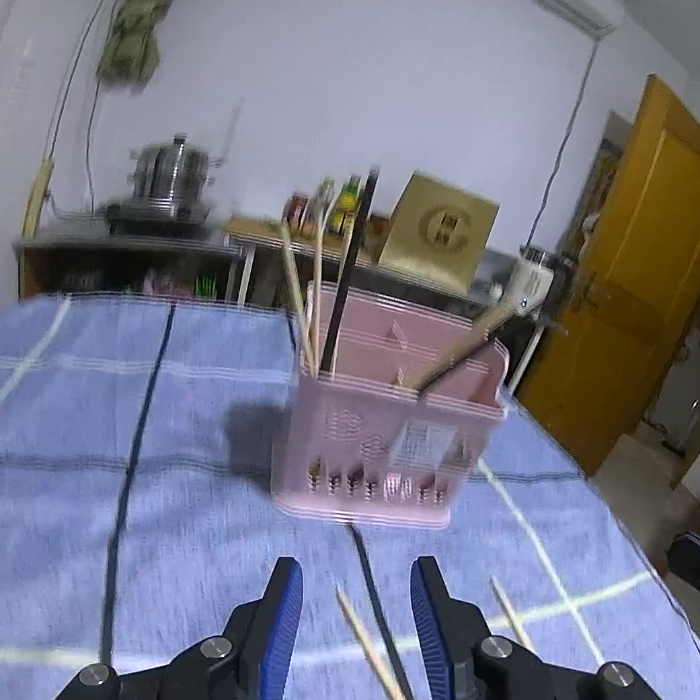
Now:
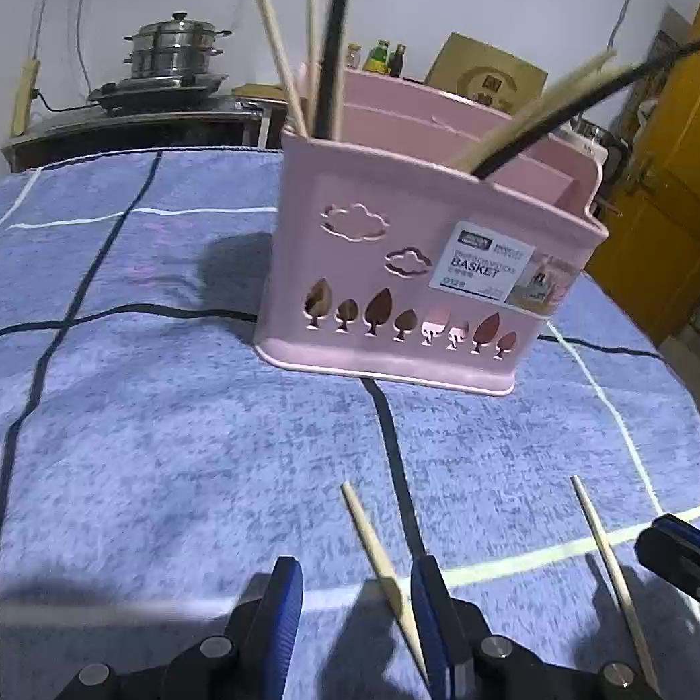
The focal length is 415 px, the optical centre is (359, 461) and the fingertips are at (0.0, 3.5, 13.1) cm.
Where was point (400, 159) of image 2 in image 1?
[370, 389]
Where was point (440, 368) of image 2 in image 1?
[397, 509]
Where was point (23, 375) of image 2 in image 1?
[108, 503]
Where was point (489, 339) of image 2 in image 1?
[428, 491]
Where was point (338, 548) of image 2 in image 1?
[335, 627]
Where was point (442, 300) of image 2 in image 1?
[397, 468]
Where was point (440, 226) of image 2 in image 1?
[395, 423]
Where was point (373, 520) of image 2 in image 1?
[356, 610]
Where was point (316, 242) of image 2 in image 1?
[318, 435]
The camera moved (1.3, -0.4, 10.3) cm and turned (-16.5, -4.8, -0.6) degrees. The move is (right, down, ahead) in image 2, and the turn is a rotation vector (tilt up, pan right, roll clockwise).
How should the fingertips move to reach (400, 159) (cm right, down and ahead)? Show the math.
In image 1: (370, 389)
Lens distortion: too large to triangulate
Estimated depth ≈ 11.7 cm
Right of the camera ≈ 1.4 cm
Down from the camera ≈ -10.7 cm
From the fingertips = (right, down, depth) - fingertips = (1.4, -10.7, 11.7) - (0.0, 3.5, 13.1) = (1.4, -14.2, -1.4) cm
Between the fingers? no
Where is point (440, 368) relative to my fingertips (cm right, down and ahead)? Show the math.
In image 1: (397, 509)
Lens distortion: too large to triangulate
Estimated depth ≈ 20.6 cm
Right of the camera ≈ 4.2 cm
Down from the camera ≈ -4.8 cm
From the fingertips = (right, down, depth) - fingertips = (4.2, -4.8, 20.6) - (0.0, 3.5, 13.1) = (4.2, -8.3, 7.5) cm
Between the fingers? no
